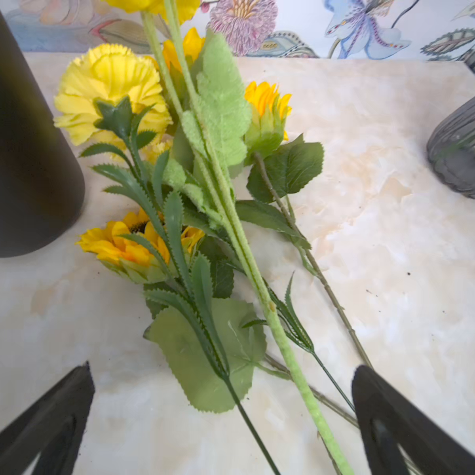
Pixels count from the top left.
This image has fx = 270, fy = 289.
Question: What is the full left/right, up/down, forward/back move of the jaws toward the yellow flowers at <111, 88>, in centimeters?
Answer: left 6.3 cm / up 8.7 cm / forward 10.7 cm

